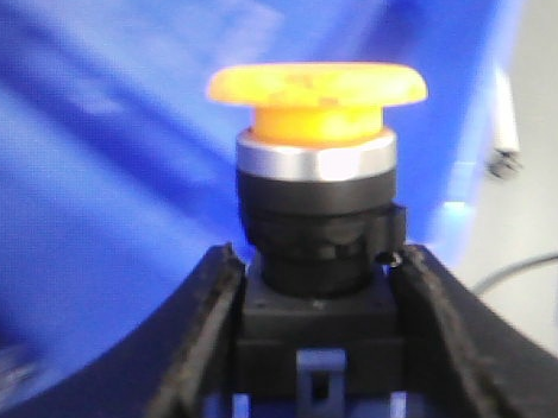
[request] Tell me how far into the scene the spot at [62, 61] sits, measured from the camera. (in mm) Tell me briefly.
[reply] The spot at [62, 61] is at a depth of 236 mm.
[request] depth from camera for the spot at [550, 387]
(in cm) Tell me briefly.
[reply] The spot at [550, 387] is at a depth of 6.8 cm.
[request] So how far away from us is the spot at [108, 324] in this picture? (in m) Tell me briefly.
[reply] Along the camera's viewing axis, the spot at [108, 324] is 0.261 m out.
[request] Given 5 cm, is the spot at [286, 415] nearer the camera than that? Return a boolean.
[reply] false
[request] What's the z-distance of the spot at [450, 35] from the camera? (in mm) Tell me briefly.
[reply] The distance between the lens and the spot at [450, 35] is 470 mm.
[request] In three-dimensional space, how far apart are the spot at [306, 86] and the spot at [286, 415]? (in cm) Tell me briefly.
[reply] Measured point to point, the spot at [306, 86] and the spot at [286, 415] are 5.6 cm apart.
